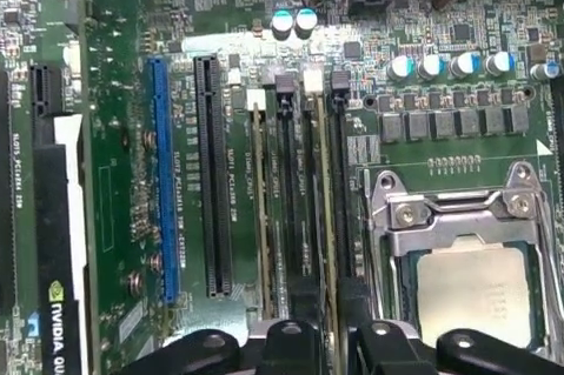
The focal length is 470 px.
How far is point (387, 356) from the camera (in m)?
0.098
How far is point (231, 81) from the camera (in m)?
0.181
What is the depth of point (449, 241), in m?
0.179
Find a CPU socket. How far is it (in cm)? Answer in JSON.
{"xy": [478, 283], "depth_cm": 17.7}
